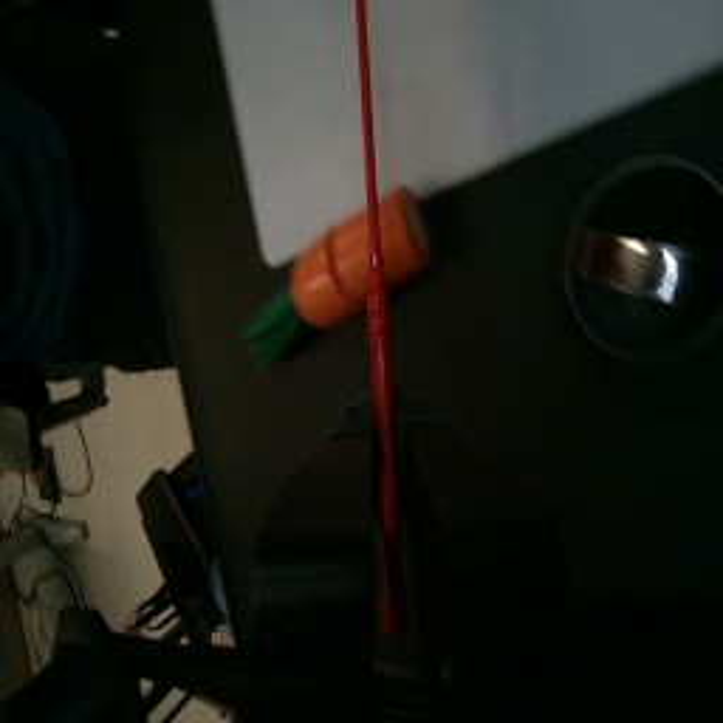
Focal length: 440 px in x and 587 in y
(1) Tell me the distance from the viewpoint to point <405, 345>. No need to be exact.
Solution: 24 centimeters
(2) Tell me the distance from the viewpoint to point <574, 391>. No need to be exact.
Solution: 20 centimeters
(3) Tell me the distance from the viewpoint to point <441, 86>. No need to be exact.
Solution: 21 centimeters
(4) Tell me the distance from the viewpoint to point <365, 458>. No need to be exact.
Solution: 10 centimeters
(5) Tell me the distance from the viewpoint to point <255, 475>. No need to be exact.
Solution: 32 centimeters
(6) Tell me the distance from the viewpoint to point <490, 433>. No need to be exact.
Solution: 23 centimeters
